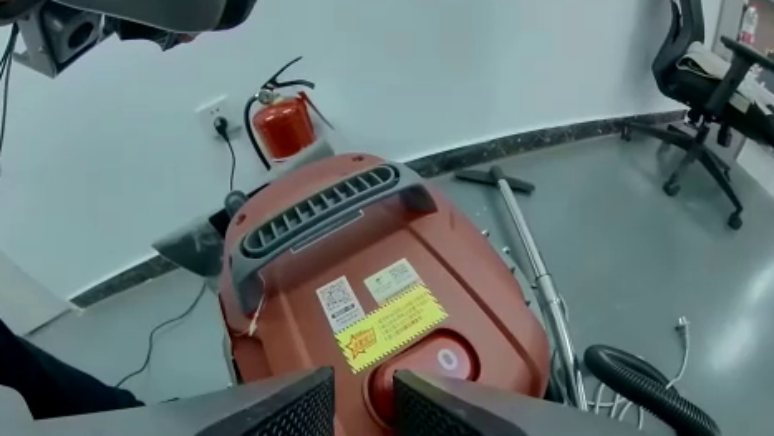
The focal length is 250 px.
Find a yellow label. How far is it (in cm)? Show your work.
Position in the image: (410, 315)
Edge pixels: (345, 356), (435, 299)
Size in pixels = sqrt((435 - 345)^2 + (356 - 299)^2) = 107 px
Physical size ≈ 5.8 cm
Distance from the camera = focal length * physical size / size in pixels = 250 * 5.8 / 107 = 13.6 cm
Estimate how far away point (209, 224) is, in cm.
26.8
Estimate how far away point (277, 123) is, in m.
0.49
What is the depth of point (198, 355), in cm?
62.3
